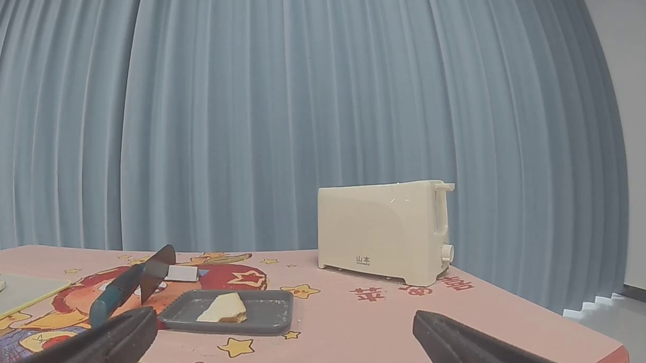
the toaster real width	6 inches
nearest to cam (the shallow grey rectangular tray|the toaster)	The shallow grey rectangular tray
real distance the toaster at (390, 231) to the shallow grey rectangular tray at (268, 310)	9 inches
